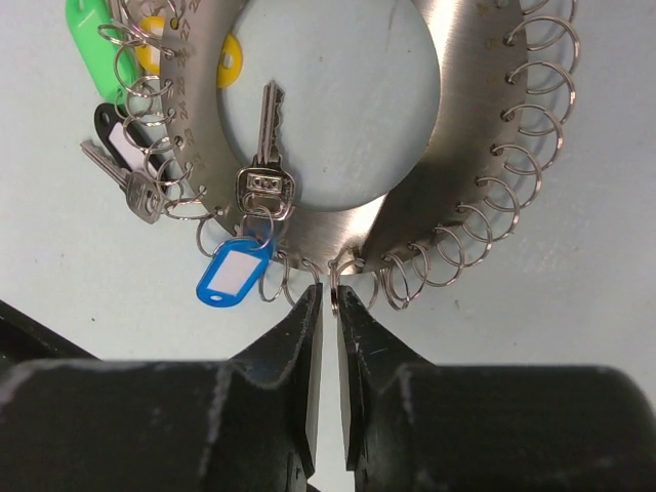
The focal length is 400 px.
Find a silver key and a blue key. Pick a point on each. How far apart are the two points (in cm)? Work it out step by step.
Silver key: pixel (264, 189), depth ≈ 16.5 cm
Blue key: pixel (240, 261), depth ≈ 17.3 cm
Offset across the image ≈ 3.2 cm
Depth offset = 17.3 - 16.5 = 0.8 cm
Straight-line distance = √(offset across the image² + depth offset²) = √(3.2² + 0.8²) = 3.3 cm
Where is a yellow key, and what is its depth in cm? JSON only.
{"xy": [231, 64], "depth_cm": 16.2}
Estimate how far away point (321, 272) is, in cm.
17.0
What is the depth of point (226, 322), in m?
0.204
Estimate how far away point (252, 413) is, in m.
0.045
